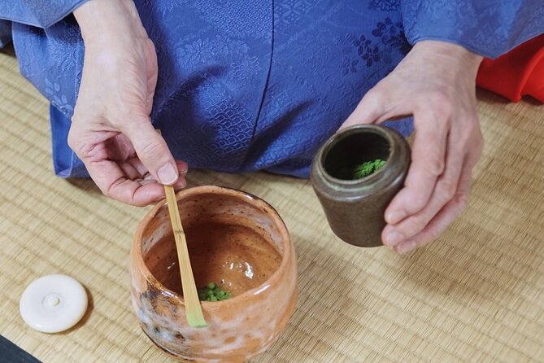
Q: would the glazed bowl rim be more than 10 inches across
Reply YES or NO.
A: NO.
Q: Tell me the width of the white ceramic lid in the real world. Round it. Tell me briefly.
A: About 2 inches, judging by the image.
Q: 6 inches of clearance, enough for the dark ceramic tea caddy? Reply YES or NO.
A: YES.
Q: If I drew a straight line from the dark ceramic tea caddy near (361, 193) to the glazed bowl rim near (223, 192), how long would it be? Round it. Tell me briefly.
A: It's about 6 inches.
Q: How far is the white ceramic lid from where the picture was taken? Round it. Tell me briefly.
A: Roughly 37 inches.
